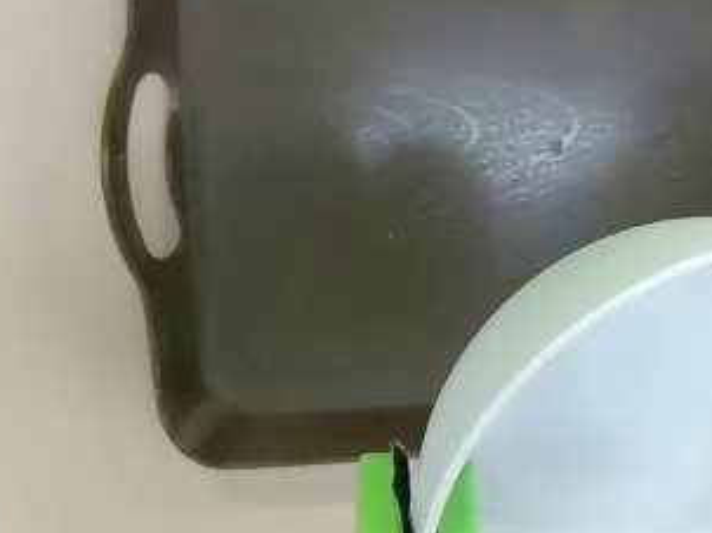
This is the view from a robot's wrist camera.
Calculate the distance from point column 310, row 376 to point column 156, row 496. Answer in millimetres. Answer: approx. 107 mm
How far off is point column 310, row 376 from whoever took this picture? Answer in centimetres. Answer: approx. 42.4 cm
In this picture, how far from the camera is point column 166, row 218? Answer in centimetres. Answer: approx. 40.7 cm
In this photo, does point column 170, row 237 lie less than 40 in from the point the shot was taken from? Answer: yes
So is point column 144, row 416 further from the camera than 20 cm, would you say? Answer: yes
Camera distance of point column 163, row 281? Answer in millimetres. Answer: approx. 398 mm
